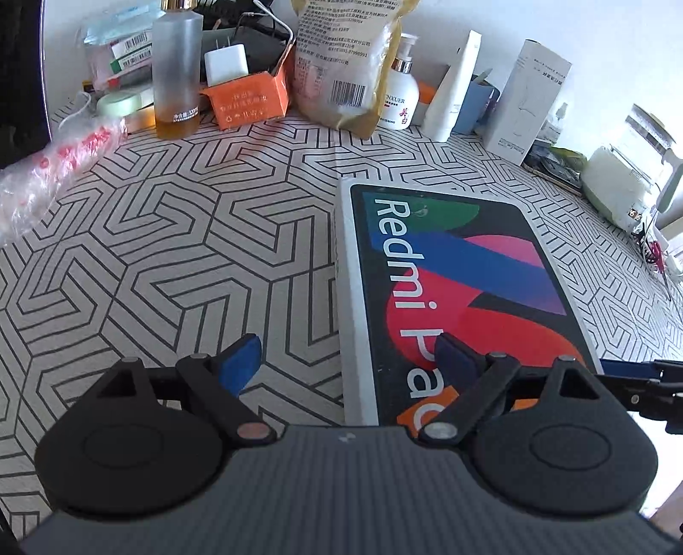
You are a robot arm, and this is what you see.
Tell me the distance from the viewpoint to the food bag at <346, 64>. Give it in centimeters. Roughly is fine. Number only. 31
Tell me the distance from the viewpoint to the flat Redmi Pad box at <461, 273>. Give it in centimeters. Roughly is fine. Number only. 19
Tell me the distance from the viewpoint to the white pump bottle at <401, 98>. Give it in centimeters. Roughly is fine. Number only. 38
